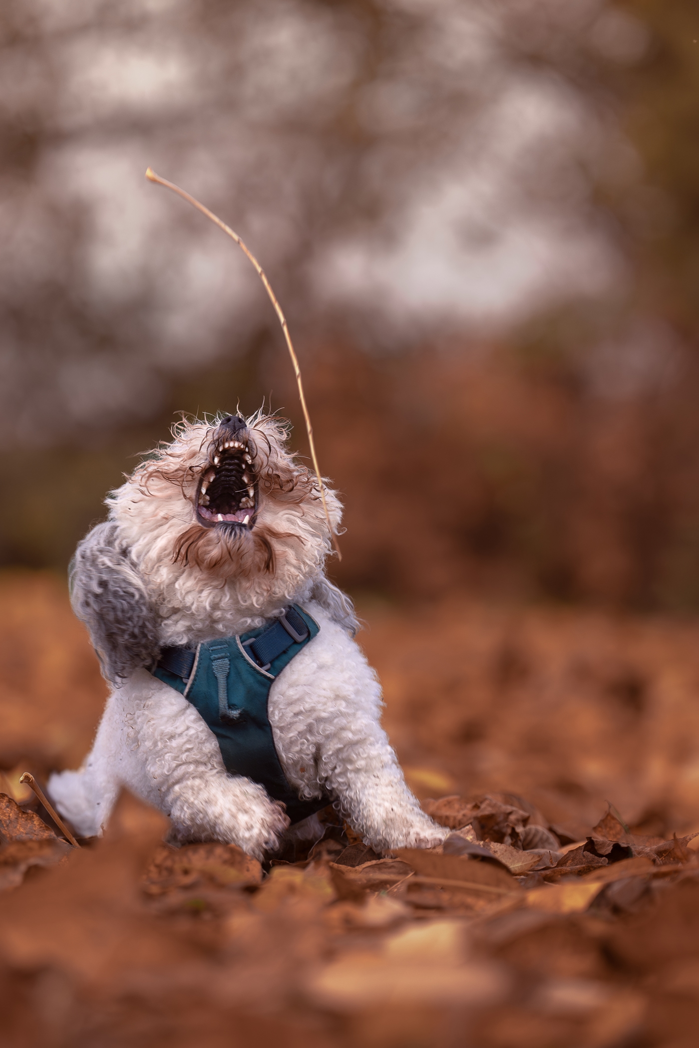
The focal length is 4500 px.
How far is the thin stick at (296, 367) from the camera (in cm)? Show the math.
Edges: (145, 169), (341, 555)
Real size ≈ 30.8 cm
Size in the image = √((341 - 145)² + (555 - 169)²) = 433 px
Depth = focal length × real size / size in the image = 4500 × 30.8 / 433 = 320.1 cm
